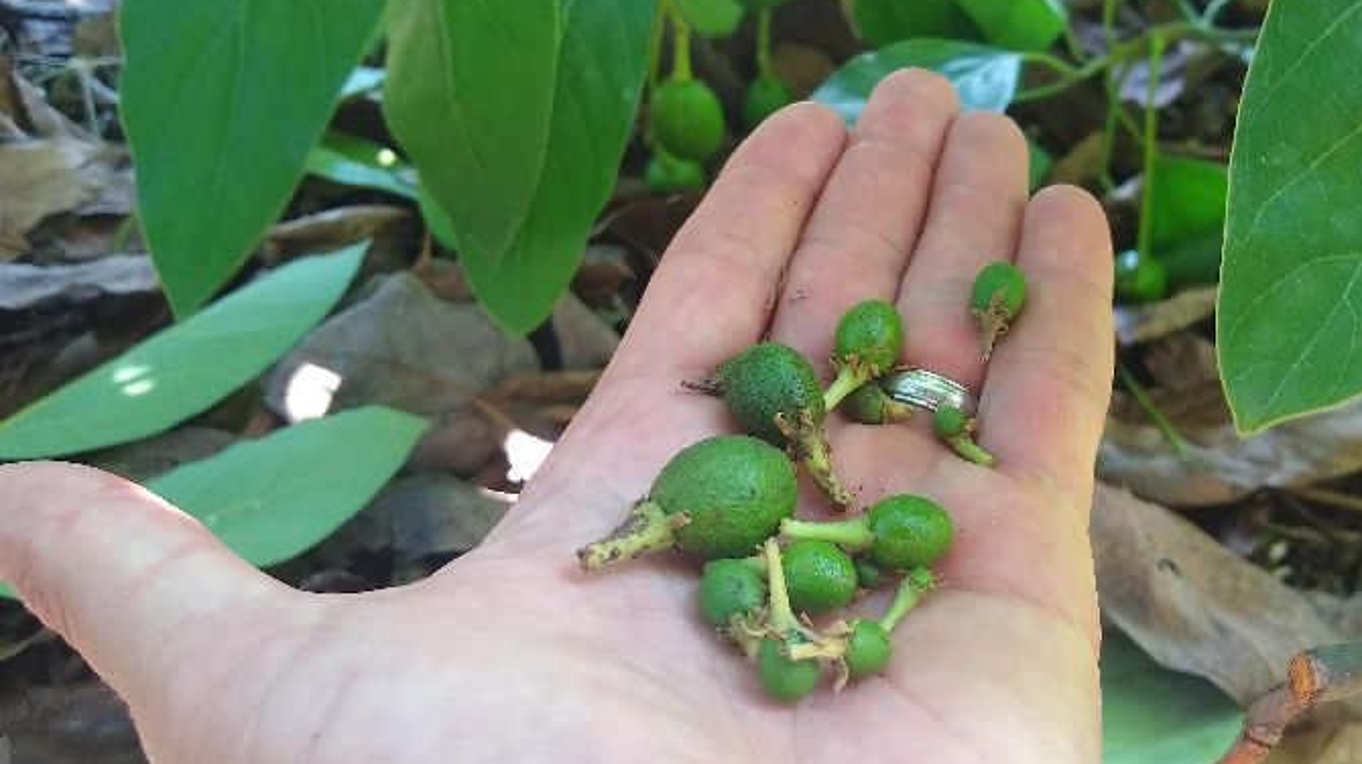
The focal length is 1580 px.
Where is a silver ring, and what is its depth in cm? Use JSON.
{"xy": [927, 391], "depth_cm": 34.1}
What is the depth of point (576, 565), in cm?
27.8
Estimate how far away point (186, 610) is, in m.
0.242
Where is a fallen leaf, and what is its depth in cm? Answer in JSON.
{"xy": [1275, 443], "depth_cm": 40.6}
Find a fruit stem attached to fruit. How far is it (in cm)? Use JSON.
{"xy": [633, 537], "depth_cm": 27.7}
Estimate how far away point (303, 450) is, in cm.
34.5
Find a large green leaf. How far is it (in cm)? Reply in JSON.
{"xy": [482, 21], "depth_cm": 31.0}
